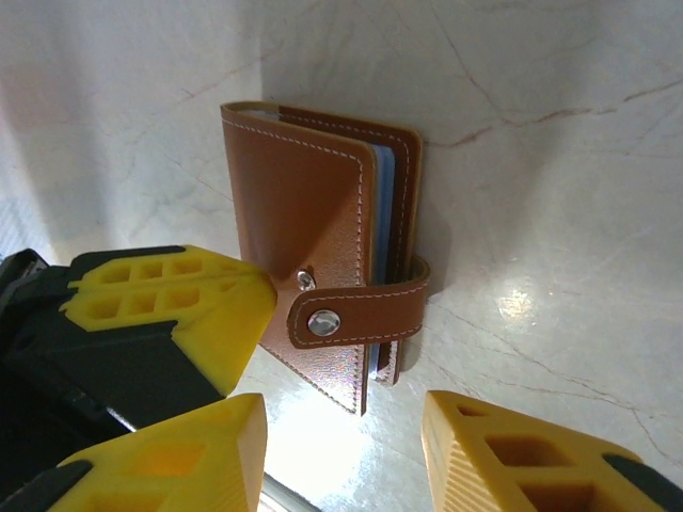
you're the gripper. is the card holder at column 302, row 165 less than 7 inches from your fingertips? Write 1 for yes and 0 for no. 1
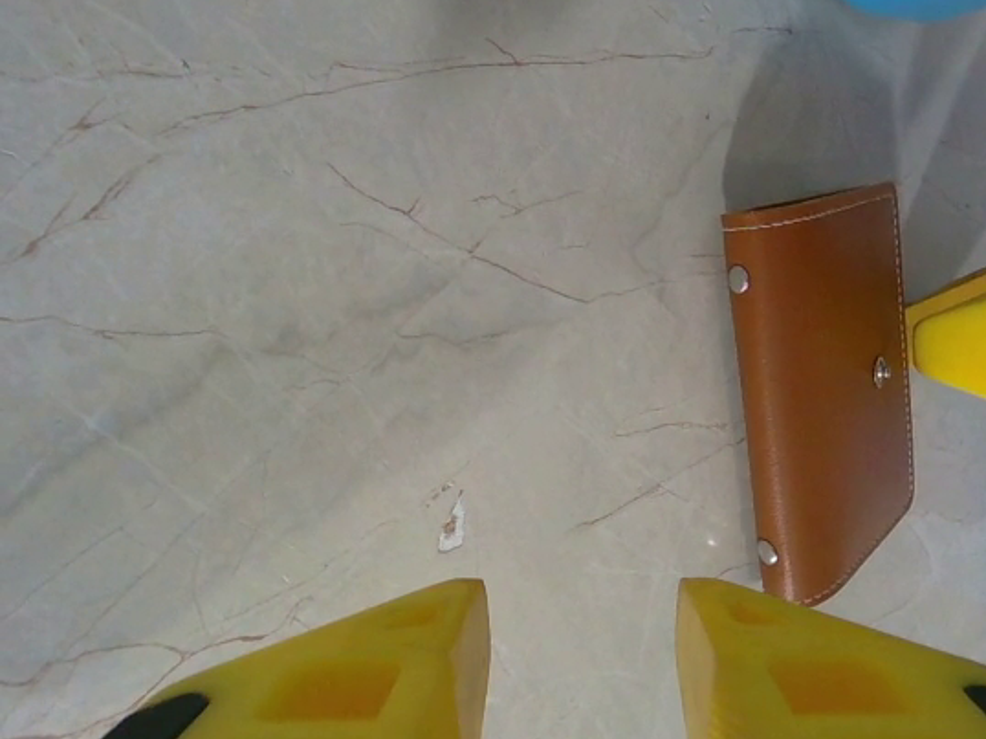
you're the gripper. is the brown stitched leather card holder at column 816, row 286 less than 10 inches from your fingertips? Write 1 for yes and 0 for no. 1
